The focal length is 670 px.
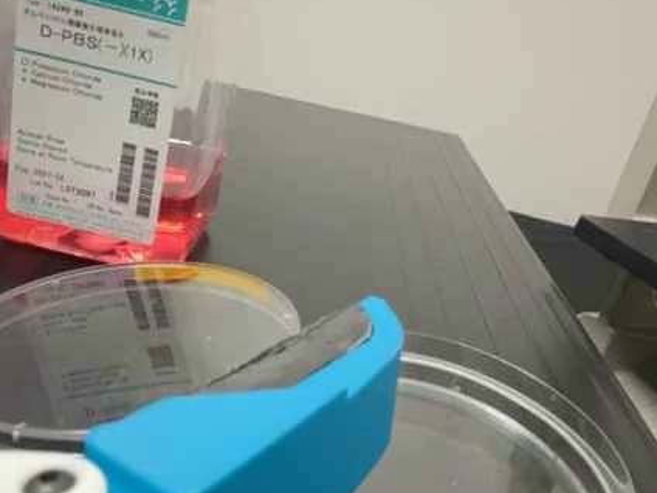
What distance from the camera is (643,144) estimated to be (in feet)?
1.42

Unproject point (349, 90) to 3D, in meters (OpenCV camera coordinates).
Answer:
(0.034, -0.257, 1.108)

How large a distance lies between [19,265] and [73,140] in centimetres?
5.0

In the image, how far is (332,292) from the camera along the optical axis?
0.28m

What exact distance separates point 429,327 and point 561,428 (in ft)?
0.24

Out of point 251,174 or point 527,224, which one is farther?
point 527,224

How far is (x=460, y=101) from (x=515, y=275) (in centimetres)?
81.2

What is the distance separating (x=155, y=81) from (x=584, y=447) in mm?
175

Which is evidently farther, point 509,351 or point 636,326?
point 636,326

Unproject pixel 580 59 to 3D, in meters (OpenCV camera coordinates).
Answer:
(0.391, -0.292, 1.073)

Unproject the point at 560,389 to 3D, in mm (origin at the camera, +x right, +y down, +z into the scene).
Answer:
(82, 51, 247)

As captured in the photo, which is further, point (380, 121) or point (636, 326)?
point (380, 121)

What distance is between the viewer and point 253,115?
1.805 feet

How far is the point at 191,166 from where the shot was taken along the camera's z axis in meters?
0.24

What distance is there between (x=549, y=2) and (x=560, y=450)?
980 millimetres

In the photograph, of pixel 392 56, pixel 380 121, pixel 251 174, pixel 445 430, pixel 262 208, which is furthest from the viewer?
pixel 392 56

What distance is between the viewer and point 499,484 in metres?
0.19

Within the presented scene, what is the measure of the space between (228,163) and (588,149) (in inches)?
34.33

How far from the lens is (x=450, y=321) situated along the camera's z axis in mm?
277

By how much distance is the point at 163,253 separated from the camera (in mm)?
251

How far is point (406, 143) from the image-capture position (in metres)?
0.58

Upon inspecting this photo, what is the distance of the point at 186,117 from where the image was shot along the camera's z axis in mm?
233

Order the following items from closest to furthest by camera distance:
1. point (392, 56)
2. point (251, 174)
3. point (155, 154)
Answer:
point (155, 154) → point (251, 174) → point (392, 56)
